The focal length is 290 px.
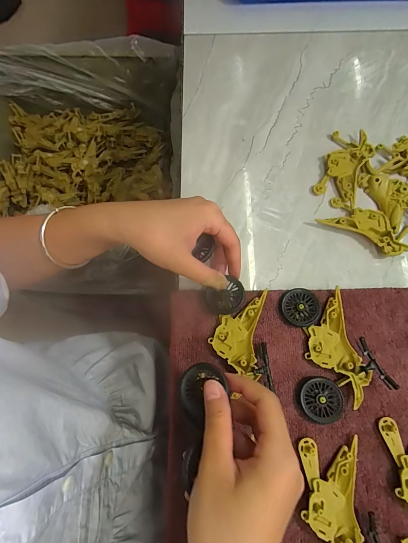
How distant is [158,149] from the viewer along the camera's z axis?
2.217 feet

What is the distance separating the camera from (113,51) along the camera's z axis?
1.806ft

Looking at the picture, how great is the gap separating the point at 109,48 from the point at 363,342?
2.155 ft

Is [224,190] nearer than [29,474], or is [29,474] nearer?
[29,474]

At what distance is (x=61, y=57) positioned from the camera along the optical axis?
568 mm

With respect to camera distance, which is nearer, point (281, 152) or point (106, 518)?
point (106, 518)

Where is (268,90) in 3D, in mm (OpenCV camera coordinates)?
(86, -241, 383)

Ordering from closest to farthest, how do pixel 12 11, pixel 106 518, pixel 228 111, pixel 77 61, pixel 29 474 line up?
pixel 29 474, pixel 106 518, pixel 228 111, pixel 77 61, pixel 12 11

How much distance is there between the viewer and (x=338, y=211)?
1.067 feet

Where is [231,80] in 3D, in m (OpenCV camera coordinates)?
(0.037, -0.258, 0.388)

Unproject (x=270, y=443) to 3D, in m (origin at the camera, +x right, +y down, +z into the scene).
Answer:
(0.040, 0.104, 0.175)

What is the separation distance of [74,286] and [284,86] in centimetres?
49.2

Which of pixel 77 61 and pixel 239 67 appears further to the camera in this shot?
pixel 77 61

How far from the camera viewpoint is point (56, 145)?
25.95 inches

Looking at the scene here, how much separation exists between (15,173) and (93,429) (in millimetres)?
586

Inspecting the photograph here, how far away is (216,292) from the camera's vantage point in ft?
0.927

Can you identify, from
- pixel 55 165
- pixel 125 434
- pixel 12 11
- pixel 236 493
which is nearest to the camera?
pixel 236 493

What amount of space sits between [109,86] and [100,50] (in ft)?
0.243

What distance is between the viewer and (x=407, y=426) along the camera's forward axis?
251mm

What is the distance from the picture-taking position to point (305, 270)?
1.011 feet

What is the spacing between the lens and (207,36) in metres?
0.418

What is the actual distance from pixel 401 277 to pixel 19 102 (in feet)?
2.650

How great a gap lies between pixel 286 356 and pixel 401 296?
5.15 inches
